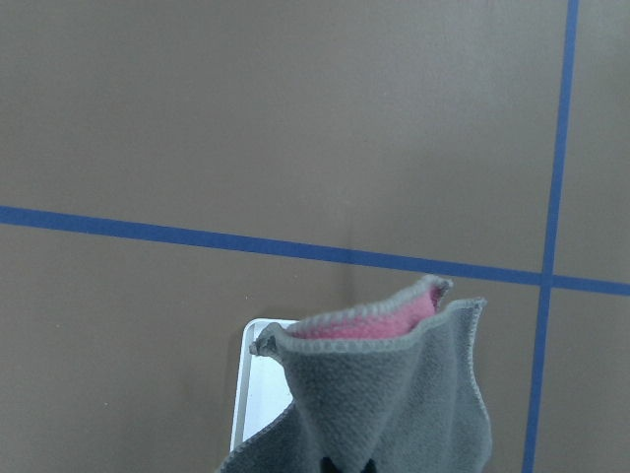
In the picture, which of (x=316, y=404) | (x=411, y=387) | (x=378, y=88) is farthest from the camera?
(x=378, y=88)

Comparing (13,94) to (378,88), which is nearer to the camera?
(13,94)

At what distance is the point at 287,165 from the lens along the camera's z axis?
307 mm

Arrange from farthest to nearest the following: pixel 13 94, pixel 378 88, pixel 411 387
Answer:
pixel 378 88 > pixel 13 94 > pixel 411 387

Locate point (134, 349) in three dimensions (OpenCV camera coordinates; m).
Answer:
(-0.112, 0.068, 0.282)

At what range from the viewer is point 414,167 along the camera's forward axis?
0.332m

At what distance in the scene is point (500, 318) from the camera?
350 mm

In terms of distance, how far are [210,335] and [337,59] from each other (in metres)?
0.205

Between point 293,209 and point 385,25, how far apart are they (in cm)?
14.8

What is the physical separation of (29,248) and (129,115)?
9.8cm

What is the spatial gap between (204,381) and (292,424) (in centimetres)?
16.0

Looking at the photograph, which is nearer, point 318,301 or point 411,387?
point 411,387

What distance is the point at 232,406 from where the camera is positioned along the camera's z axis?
0.297 metres

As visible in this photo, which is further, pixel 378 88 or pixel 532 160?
pixel 532 160

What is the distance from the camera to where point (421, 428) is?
16.2 cm

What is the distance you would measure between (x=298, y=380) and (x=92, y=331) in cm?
20.0

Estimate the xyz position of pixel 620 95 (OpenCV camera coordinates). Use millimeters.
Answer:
(256, -121, 382)

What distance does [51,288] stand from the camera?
0.270 meters

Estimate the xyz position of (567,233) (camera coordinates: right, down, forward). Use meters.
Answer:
(0.202, -0.005, 0.367)

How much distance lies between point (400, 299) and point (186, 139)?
0.192m

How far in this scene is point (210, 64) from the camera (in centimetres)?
29.4

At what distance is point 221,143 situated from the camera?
0.296m

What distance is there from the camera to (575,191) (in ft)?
1.212
